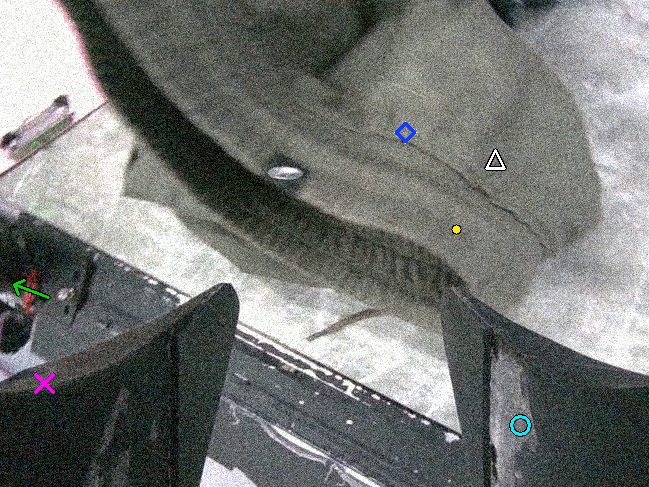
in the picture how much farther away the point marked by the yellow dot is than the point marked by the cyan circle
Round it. by 0.10 m
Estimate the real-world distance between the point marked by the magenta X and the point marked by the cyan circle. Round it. Best guess: 0.08 m.
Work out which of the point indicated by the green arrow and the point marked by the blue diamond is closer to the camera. It's the point marked by the blue diamond.
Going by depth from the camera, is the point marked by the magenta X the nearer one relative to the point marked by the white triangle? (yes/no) yes
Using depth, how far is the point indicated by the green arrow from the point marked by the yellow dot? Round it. About 0.45 m.
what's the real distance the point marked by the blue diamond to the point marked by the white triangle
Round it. Somewhere around 0.04 m.
